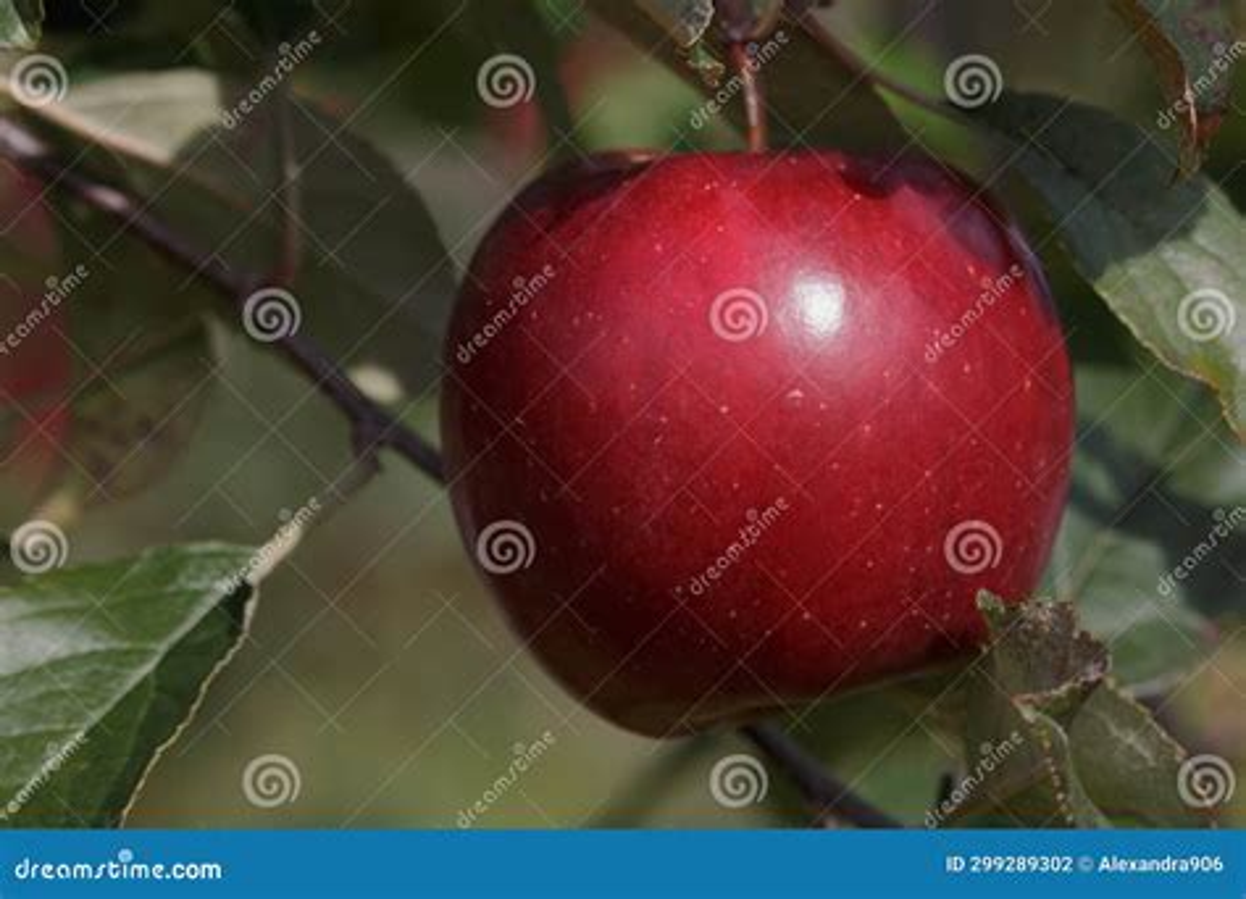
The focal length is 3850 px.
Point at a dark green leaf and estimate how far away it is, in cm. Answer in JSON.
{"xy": [1060, 734], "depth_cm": 46.0}
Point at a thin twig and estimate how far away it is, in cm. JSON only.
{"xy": [287, 193], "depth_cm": 54.3}
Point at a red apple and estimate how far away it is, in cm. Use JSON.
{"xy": [753, 427], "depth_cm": 46.5}
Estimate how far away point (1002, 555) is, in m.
0.485
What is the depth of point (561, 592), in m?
0.483
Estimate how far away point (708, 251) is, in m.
0.465
